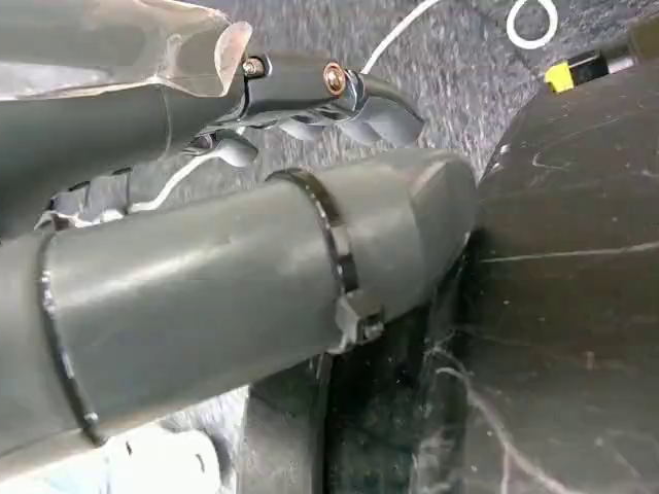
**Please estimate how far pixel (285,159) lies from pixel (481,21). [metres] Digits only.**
0.379

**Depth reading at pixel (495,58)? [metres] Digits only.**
0.596

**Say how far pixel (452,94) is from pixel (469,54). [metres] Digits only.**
0.056

